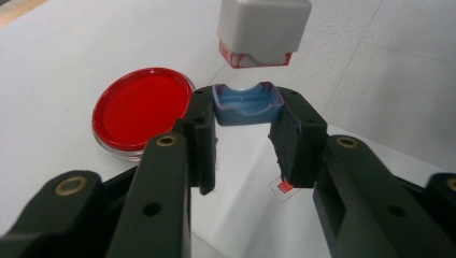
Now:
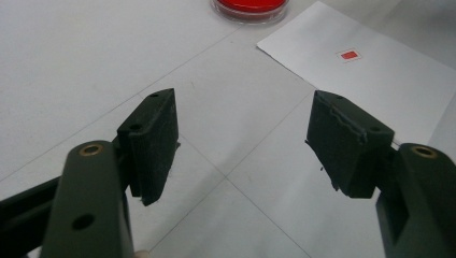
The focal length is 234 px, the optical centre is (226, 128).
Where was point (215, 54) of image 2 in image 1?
hidden
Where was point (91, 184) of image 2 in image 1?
on the gripper
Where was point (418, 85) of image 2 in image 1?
hidden
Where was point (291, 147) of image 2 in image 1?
out of view
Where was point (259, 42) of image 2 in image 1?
hidden
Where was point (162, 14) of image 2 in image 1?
[36, 172]
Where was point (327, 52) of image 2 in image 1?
[257, 185]
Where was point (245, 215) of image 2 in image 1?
out of view
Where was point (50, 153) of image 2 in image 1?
out of view
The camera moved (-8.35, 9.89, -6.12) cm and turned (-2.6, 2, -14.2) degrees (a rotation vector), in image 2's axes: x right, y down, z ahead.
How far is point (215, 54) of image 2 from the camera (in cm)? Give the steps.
Match in image 1: hidden, so can't triangulate
Depth by eye ≈ 19.7 cm
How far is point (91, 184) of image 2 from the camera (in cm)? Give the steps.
Match in image 1: it moves with the camera, so can't triangulate
Depth by eye ≈ 6.0 cm
